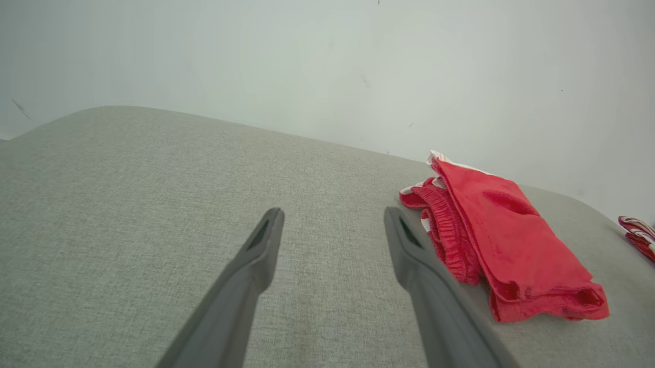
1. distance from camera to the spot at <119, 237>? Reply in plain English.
The spot at <119, 237> is at a depth of 18.1 centimetres.
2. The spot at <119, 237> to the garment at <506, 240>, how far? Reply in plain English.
The actual distance between the spot at <119, 237> and the garment at <506, 240> is close to 30.2 centimetres.
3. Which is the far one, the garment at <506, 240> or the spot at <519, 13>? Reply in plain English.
Of the garment at <506, 240> and the spot at <519, 13>, the more remote from the camera is the spot at <519, 13>.
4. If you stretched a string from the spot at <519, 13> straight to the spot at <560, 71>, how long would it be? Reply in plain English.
A string stretched from the spot at <519, 13> to the spot at <560, 71> would measure 19.8 centimetres.
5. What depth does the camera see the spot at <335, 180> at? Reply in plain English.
The spot at <335, 180> lies at roughly 30.1 centimetres from the camera.
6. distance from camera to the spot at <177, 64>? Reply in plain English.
The depth at the spot at <177, 64> is 58.4 centimetres.
